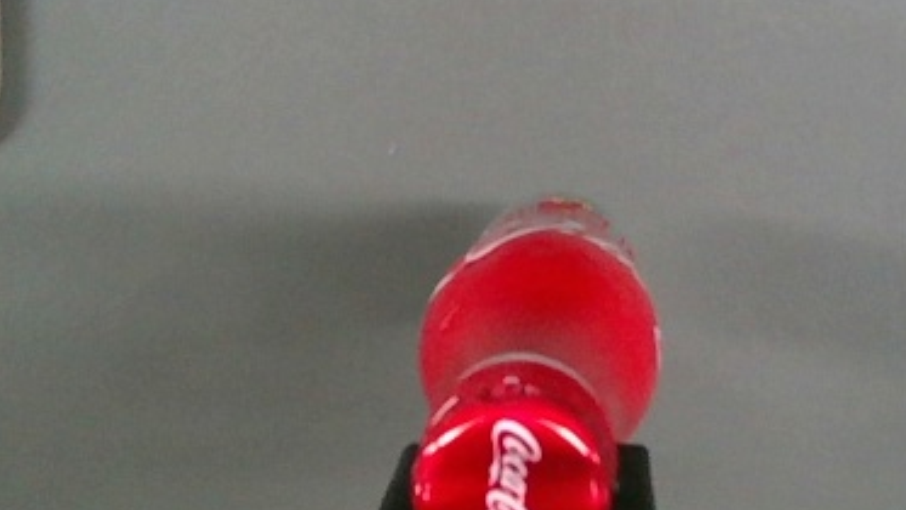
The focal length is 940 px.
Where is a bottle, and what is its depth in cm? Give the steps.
Location: (542, 321)
Endpoints: (423, 385), (649, 397)
Span in the image = sqrt((649 - 423)^2 + (397 - 385)^2) = 226 px
Physical span: about 4.0 cm
Depth = focal length * physical span / span in the image = 940 * 4.0 / 226 = 16.6 cm
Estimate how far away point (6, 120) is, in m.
0.410
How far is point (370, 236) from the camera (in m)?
0.420
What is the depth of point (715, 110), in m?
0.412
